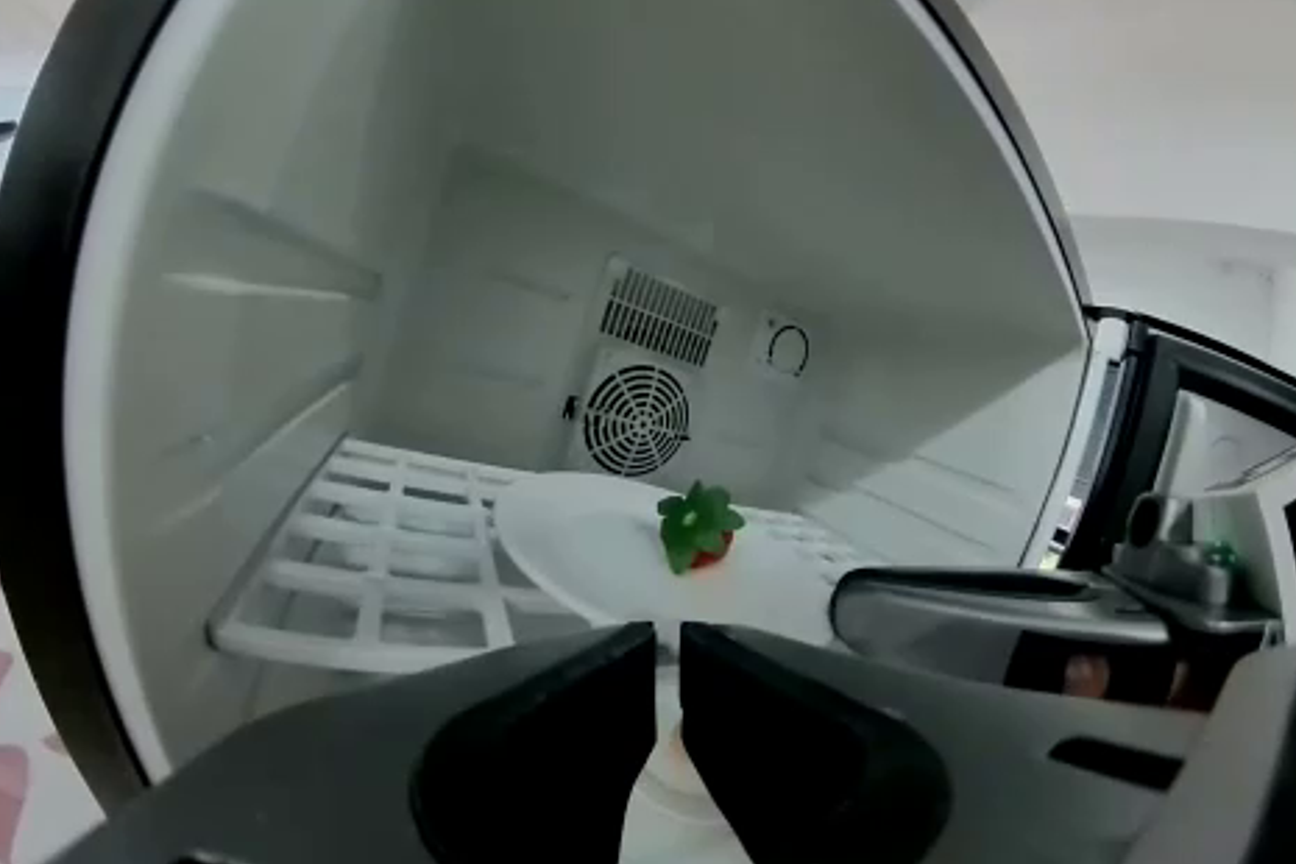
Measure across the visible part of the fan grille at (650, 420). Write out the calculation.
True size ~ 7.5 cm
Edge pixels: (583, 420), (687, 420)
Apparent size = 687 - 583 = 104 px
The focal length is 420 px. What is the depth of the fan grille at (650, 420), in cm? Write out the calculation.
Depth = focal length * true size / apparent size = 420 * 7.5 / 104 = 30.3 cm
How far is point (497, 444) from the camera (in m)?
0.253
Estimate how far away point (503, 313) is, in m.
0.235
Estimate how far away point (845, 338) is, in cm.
34.5
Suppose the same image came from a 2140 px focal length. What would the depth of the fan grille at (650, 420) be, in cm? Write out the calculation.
Depth = focal length * true size / apparent size = 2140 * 7.5 / 104 = 154.3 cm
